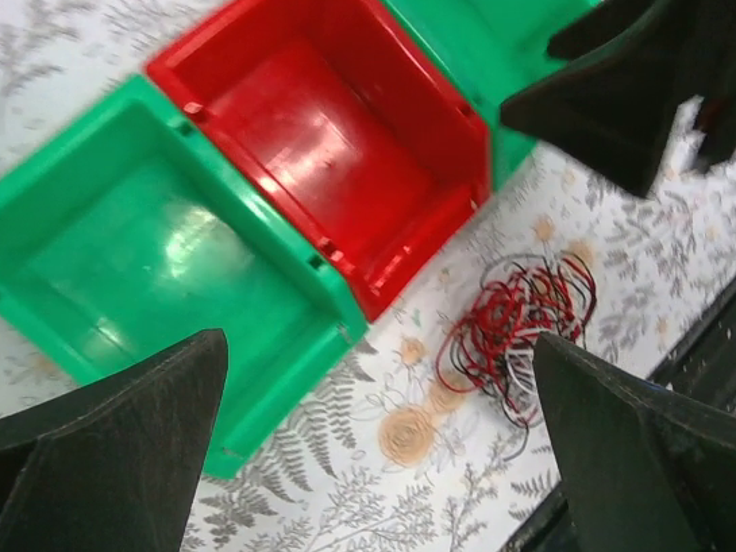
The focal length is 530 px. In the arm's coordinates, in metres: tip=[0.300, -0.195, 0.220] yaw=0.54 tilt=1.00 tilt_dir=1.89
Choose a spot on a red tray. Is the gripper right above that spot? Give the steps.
Red tray: at (304, 80)
Where the gripper would land: (286, 335)
Offset right in the image ≈ 0.009 m
Offset up in the image ≈ 0.166 m
Image right, in the arm's axes = (cos(yaw), sin(yaw)) = (cos(0.54), sin(0.54)) = (0.858, 0.514)
Image up, in the arm's axes = (-sin(yaw), cos(yaw)) = (-0.514, 0.858)
Move = offset right × image right + offset up × image up = 0.009 × (0.858, 0.514) + 0.166 × (-0.514, 0.858) = (-0.078, 0.147) m
New position = tip + move = (0.300, -0.195) + (-0.078, 0.147) = (0.222, -0.048) m
Distance to move = √((-0.078)² + 0.147²) = 0.166 m
Lined up (within 0.02 m)? 0.166 ≥ 0.02, so no
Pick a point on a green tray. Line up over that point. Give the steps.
Green tray: at (123, 242)
Where the gripper would land: (286, 335)
Offset right in the image ≈ -0.096 m
Offset up in the image ≈ 0.054 m
Image right, in the arm's axes = (cos(yaw), sin(yaw)) = (cos(0.54), sin(0.54)) = (0.858, 0.514)
Image up, in the arm's axes = (-sin(yaw), cos(yaw)) = (-0.514, 0.858)
Move = offset right × image right + offset up × image up = -0.096 × (0.858, 0.514) + 0.054 × (-0.514, 0.858) = (-0.110, -0.003) m
New position = tip + move = (0.300, -0.195) + (-0.110, -0.003) = (0.190, -0.198) m
Distance to move = √((-0.110)² + (-0.003)²) = 0.110 m
Lined up before moving (within 0.02 m)? 0.110 ≥ 0.02, so no
